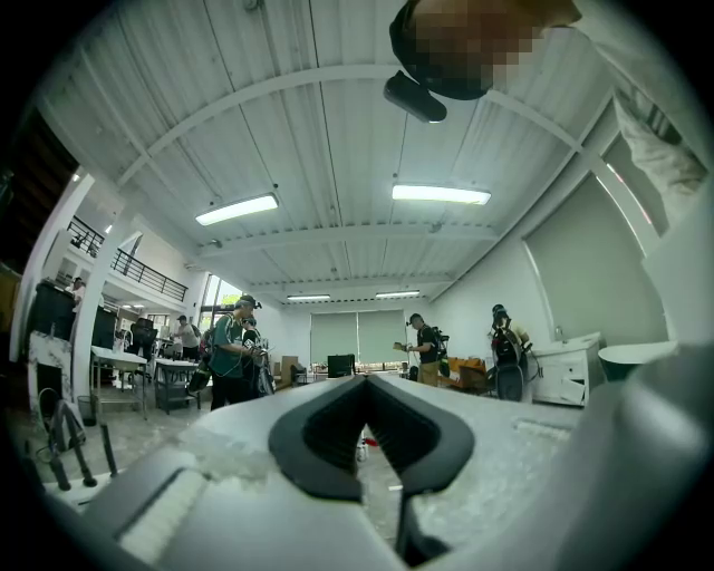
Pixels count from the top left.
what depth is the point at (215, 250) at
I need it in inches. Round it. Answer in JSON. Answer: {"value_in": 94}
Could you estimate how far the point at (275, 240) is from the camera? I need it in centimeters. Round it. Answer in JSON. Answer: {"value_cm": 241}
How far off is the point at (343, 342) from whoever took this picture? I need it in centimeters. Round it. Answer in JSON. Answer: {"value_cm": 571}
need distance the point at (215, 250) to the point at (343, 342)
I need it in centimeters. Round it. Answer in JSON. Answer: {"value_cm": 459}
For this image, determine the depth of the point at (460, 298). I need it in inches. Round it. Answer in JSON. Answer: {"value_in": 164}
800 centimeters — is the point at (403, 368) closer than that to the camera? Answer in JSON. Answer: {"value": true}
